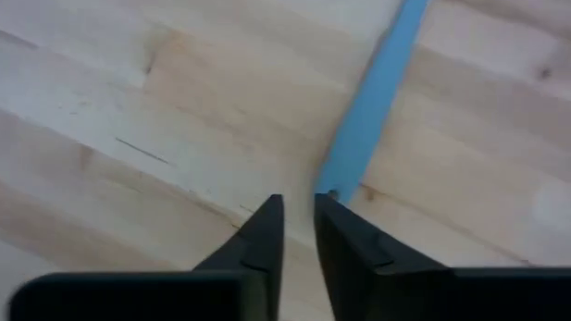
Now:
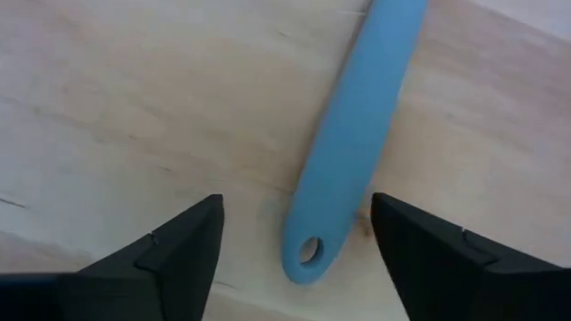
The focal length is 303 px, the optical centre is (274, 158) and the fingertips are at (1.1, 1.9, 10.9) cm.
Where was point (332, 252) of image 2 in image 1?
[344, 199]
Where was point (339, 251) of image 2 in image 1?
[348, 200]
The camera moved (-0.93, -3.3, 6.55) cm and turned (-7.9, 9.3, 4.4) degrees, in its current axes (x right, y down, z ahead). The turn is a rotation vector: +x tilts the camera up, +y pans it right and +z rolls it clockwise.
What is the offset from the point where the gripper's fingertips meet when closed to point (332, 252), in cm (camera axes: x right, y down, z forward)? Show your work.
In image 1: (344, 199)
Lens distortion: small
Without the rotation = (344, 199) rotated by (7.9, -9.3, -4.4) degrees = (295, 153)
Shift in y = 153 − 252 = -99 px
Pixels from centre = 153 − 158 = -5 px
Depth = (focal length × move down − pixels from centre × move ahead) / shift = (303 × (-3.3) − (-5) × 6.55) / (-99) = (-999.9 − (-32.75)) / (-99) = -967.15 / (-99) = 9.8 cm
Right of the camera = (x − centre x) × depth / focal length = (332 − 274) × 9.8 / 303 = 1.9 cm
Down from the camera = (y − centre y) × depth / focal length = (252 − 158) × 9.8 / 303 = 3.0 cm
Offset = (right, down, depth) − fingertips = (1.9, 3.0, 9.8) − (1.1, 1.9, 10.9) = (0.8, 1.1, -1.1) cm
Would the fingertips close on that exact spot? yes
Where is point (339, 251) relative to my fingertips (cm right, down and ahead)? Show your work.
In image 1: (348, 200)
Lens distortion: small
Without the rotation = (348, 200) rotated by (7.9, -9.3, -4.4) degrees = (298, 154)
Shift in y = 154 − 251 = -97 px
Pixels from centre = 154 − 158 = -4 px
Depth = (focal length × move down − pixels from centre × move ahead) / shift = (303 × (-3.3) − (-4) × 6.55) / (-97) = (-999.9 − (-26.2)) / (-97) = -973.7 / (-97) = 10.0 cm
Right of the camera = (x − centre x) × depth / focal length = (339 − 274) × 10.0 / 303 = 2.1 cm
Down from the camera = (y − centre y) × depth / focal length = (251 − 158) × 10.0 / 303 = 3.1 cm
Offset = (right, down, depth) − fingertips = (2.1, 3.1, 10.0) − (1.1, 1.9, 10.9) = (1.0, 1.2, -0.9) cm
Would the fingertips close on that exact spot? yes
